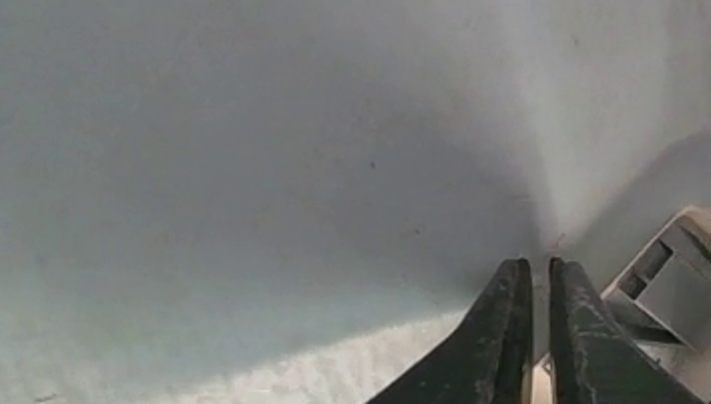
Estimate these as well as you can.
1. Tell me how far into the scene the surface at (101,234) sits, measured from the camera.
Approximately 4.8 inches
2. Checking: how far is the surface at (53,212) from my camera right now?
Approximately 4.7 inches
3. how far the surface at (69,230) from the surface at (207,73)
Approximately 1.0 inches
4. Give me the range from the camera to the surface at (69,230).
Approximately 4.7 inches
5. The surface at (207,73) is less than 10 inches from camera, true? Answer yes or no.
Yes
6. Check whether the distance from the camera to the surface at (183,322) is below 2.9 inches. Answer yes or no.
No
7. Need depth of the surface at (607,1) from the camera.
Approximately 5.2 inches
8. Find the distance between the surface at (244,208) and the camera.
Approximately 5.0 inches
